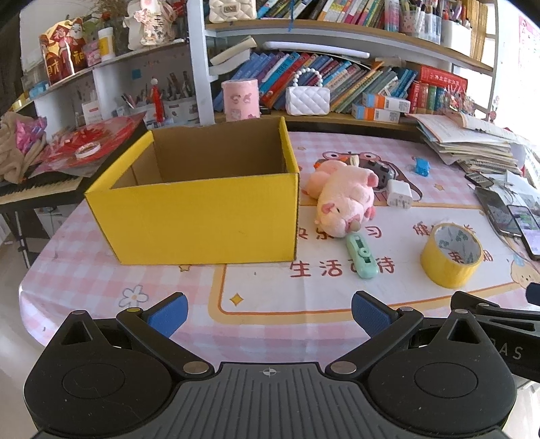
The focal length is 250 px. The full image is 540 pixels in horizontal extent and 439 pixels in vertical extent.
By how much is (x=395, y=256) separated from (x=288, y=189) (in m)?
0.181

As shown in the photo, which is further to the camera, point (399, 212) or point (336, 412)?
point (399, 212)

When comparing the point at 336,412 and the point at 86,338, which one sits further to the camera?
the point at 86,338

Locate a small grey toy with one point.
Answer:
[379,171]

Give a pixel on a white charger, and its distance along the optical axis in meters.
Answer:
(399,194), 0.380 meters

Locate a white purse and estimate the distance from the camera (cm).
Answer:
(306, 97), 63.6 cm

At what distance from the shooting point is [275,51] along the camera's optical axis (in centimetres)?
62.0

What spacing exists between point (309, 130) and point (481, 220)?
1.763 ft

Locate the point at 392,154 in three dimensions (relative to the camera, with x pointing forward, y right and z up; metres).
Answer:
(0.569, 0.310, 0.200)

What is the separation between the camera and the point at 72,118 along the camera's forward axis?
2.799ft

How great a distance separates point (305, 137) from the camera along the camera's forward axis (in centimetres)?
64.3

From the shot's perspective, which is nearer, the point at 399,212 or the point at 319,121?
the point at 399,212

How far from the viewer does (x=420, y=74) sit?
61.1cm

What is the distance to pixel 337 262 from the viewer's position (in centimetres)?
30.7

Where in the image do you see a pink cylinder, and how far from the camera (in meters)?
(240,99), 0.529 meters

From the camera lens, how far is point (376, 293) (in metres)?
0.270

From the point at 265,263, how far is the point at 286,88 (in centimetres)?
56.2

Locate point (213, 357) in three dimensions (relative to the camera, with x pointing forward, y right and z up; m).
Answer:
(0.219, -0.056, -0.121)

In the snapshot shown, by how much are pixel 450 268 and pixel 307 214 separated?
223mm

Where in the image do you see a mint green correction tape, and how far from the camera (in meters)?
(361, 255), 0.291 meters

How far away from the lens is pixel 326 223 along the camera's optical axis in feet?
1.049

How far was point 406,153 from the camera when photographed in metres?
0.584

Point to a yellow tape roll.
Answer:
[450,257]
